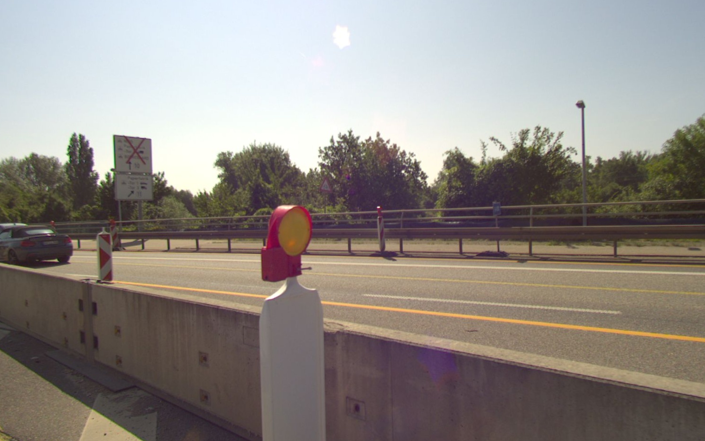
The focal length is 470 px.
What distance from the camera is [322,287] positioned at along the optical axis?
33.3ft

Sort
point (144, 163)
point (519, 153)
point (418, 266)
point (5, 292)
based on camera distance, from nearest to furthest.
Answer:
point (5, 292)
point (418, 266)
point (519, 153)
point (144, 163)

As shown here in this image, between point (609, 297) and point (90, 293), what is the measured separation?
10.2 m

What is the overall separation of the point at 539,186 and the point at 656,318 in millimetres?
11580

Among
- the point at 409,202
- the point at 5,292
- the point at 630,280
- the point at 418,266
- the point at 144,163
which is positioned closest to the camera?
the point at 5,292

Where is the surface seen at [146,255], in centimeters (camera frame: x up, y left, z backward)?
(-161, 971, -2244)

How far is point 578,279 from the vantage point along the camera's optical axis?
9445 millimetres

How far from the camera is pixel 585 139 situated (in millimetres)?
15667

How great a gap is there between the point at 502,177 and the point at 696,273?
8812 mm

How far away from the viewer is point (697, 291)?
7.65 meters

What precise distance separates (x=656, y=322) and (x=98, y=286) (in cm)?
1187

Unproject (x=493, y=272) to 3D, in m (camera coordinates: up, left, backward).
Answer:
(-1.19, -3.29, -11.02)

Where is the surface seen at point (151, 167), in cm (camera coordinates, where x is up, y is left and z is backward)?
(332, 1298, -3072)

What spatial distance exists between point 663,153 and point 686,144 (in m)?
0.84

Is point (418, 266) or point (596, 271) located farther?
point (418, 266)

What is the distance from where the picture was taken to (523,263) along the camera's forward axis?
12336mm

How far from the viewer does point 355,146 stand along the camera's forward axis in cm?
3085

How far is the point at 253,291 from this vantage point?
392 inches

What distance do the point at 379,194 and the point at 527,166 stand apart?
10.5 meters

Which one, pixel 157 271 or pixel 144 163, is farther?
pixel 144 163

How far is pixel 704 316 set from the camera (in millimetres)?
6065

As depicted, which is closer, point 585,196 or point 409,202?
point 585,196

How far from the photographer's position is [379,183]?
26737 millimetres
